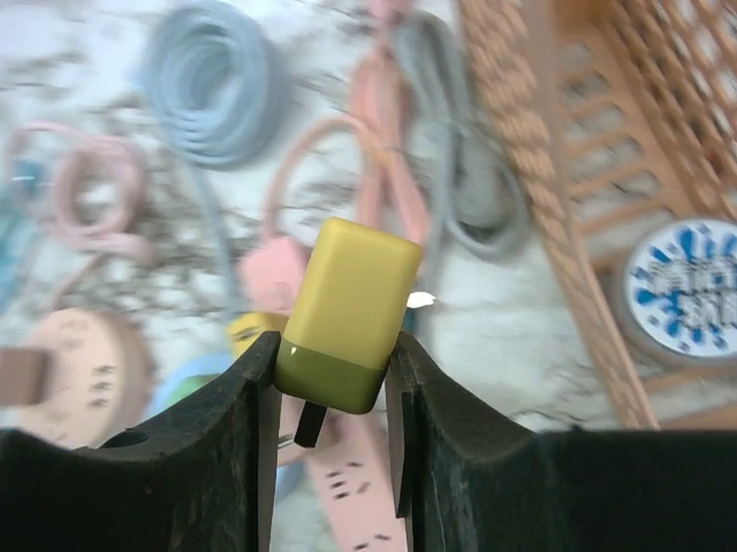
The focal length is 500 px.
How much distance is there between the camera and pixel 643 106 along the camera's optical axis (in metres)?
0.29

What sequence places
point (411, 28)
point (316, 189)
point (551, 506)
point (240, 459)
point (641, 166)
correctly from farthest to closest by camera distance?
1. point (316, 189)
2. point (411, 28)
3. point (641, 166)
4. point (240, 459)
5. point (551, 506)

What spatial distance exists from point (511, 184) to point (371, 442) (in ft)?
0.56

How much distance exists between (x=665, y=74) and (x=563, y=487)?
28.9 cm

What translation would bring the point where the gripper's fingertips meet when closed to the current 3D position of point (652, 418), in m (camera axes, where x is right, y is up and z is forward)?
(0.122, -0.037, 0.050)

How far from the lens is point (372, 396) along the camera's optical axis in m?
0.12

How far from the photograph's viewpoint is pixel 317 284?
0.393 feet

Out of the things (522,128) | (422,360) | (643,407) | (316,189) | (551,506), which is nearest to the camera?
(551,506)

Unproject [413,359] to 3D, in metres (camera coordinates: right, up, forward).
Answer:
(0.010, -0.019, 0.116)

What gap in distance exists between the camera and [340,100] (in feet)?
1.20

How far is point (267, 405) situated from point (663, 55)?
0.27 meters

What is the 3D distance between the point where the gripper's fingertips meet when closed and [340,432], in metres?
0.16

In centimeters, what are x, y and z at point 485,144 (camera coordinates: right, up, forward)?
(6.7, 7.6, 28.8)

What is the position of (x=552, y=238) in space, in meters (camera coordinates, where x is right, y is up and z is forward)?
(0.099, 0.020, 0.270)

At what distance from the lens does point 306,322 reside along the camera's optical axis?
119 millimetres

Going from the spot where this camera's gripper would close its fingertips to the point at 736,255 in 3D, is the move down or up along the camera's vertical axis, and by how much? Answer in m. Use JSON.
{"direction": "up", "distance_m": 0.028}

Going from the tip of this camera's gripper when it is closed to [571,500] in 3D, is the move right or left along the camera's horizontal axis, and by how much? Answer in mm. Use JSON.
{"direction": "right", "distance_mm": 24}

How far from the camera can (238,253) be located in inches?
14.53

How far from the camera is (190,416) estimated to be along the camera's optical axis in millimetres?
83

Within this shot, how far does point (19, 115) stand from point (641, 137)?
53.4 centimetres

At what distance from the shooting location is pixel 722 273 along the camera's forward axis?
0.21 meters

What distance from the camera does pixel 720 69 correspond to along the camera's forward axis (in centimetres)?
21.4

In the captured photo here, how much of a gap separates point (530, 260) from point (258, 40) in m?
0.23

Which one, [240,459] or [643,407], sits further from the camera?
[643,407]

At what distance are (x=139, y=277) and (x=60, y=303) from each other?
0.276 feet

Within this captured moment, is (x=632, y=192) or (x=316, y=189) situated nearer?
(x=632, y=192)

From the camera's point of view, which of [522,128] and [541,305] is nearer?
[522,128]
